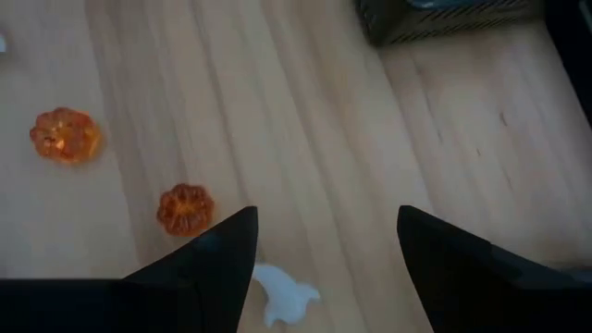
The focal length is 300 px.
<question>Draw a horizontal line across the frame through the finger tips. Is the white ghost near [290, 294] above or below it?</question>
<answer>below</answer>
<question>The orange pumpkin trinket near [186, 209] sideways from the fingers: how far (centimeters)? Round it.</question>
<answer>left 6 cm</answer>
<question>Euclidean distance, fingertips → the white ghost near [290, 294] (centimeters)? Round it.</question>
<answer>about 5 cm</answer>
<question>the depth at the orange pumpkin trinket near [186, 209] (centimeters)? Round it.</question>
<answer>about 13 cm</answer>
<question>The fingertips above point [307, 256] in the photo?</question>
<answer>yes</answer>
